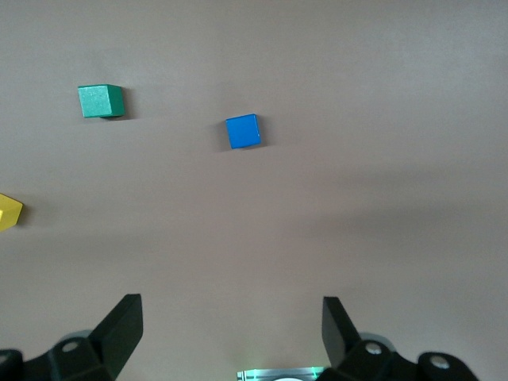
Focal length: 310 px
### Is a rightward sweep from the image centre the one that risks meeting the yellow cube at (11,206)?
no

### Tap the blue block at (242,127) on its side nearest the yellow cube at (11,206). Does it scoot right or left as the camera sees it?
right

